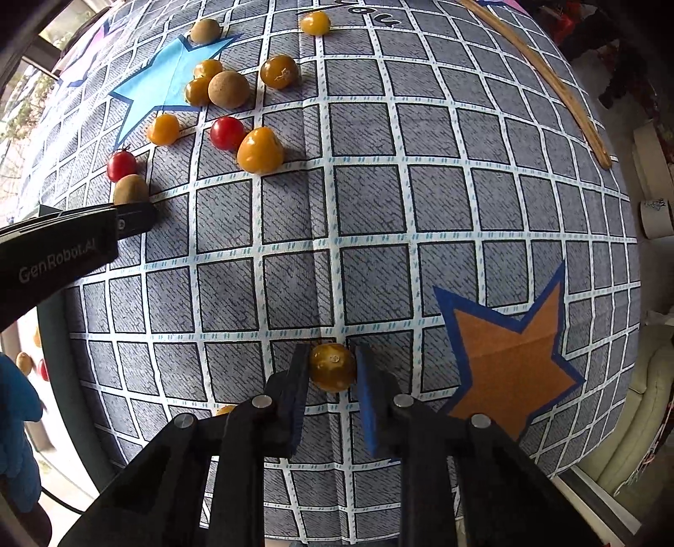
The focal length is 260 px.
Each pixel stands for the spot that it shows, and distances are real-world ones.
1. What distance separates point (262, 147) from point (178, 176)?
2.3 inches
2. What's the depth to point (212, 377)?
5.0 inches
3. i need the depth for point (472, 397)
4.9 inches
